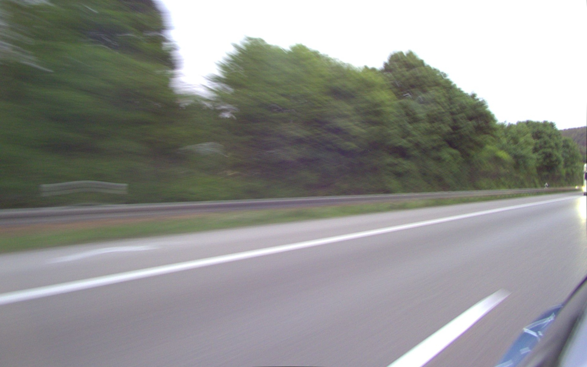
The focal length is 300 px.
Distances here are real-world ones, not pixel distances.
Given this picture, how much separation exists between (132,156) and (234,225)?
7.38 m

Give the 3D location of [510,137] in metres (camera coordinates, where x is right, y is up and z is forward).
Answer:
(33.45, 6.17, 45.87)

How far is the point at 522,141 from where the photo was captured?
44767mm

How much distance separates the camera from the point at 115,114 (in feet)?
38.8

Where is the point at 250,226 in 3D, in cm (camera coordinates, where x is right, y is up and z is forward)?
(-122, -139, 940)

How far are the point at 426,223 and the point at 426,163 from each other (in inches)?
710

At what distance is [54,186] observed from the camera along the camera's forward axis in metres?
9.79

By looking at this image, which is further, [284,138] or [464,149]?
[464,149]

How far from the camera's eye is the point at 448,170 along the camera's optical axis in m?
28.6

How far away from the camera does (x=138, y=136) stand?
1228 cm

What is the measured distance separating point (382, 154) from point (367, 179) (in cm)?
311

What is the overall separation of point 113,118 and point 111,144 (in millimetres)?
1216

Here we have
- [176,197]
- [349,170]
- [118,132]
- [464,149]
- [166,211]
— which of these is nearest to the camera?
[166,211]

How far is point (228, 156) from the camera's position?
1457 centimetres

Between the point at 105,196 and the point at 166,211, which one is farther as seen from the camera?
the point at 105,196

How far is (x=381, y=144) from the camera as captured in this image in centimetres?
2422

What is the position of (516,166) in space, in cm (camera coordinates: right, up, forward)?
(3411, 190, 4552)

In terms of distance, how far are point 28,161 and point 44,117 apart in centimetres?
145

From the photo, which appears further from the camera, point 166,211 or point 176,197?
point 176,197

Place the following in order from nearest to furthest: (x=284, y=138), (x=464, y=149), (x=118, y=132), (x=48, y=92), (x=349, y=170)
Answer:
(x=48, y=92)
(x=118, y=132)
(x=284, y=138)
(x=349, y=170)
(x=464, y=149)

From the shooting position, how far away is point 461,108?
28.3 metres

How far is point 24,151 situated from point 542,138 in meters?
67.8

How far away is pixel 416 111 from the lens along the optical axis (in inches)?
973
